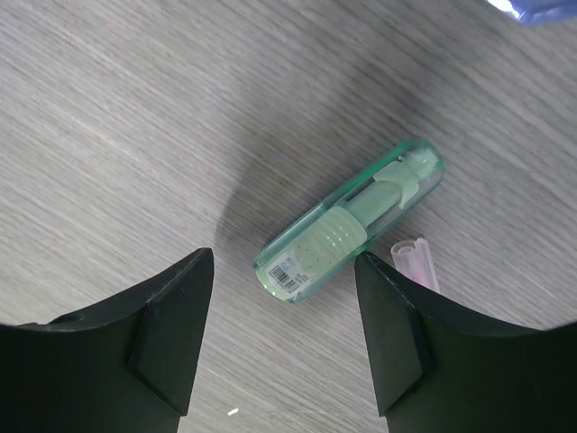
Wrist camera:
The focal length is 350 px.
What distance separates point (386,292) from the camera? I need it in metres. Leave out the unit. 0.105
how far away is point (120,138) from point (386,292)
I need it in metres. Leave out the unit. 0.122
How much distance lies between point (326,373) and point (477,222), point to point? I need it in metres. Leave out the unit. 0.104
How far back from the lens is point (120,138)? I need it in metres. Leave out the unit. 0.148
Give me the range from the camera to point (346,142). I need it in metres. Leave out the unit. 0.134
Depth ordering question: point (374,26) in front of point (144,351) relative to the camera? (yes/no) no
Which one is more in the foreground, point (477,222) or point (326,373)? point (477,222)
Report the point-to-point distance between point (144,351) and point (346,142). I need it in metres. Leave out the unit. 0.097
